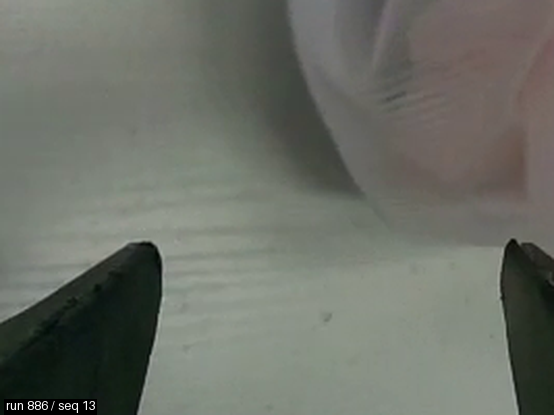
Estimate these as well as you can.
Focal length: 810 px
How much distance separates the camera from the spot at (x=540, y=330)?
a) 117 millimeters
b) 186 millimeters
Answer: a) 117 millimeters
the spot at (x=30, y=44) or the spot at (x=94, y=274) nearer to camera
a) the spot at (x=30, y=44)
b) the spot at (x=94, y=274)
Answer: b) the spot at (x=94, y=274)
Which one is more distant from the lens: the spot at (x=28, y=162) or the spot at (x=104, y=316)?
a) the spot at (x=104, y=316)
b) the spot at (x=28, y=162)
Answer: b) the spot at (x=28, y=162)
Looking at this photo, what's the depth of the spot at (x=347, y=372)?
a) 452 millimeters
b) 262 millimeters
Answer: b) 262 millimeters
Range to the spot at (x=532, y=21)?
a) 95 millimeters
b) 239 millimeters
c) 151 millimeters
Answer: c) 151 millimeters
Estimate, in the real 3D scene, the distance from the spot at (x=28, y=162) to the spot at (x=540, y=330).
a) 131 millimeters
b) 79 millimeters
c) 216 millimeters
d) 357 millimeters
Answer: a) 131 millimeters
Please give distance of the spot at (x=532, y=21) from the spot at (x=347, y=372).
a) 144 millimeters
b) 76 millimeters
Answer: a) 144 millimeters
